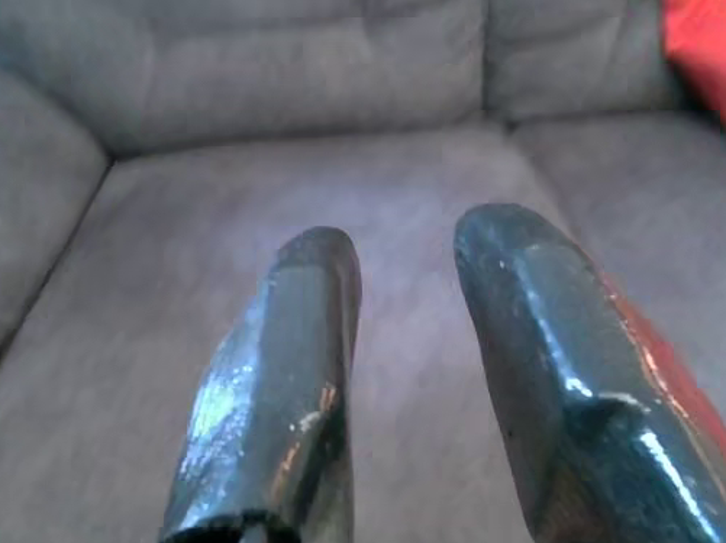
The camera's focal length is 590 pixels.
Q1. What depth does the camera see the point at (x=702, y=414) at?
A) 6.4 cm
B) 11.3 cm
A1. A

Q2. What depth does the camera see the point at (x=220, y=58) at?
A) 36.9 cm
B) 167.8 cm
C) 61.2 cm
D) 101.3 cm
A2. C

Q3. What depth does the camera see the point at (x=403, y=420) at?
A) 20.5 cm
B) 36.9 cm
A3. B

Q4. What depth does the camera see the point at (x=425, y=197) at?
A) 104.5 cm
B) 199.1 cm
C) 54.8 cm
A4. C

